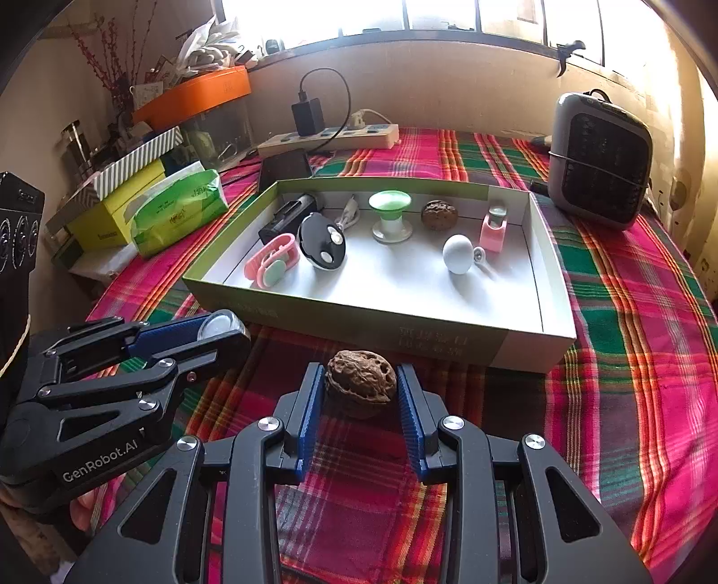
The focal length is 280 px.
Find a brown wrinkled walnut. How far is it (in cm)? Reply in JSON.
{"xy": [360, 378], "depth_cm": 10.4}
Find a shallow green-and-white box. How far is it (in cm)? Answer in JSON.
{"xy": [395, 297], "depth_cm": 17.6}
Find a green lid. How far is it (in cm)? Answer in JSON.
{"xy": [387, 203], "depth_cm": 19.8}
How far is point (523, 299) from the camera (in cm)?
15.8
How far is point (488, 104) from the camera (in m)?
0.39
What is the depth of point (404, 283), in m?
0.18
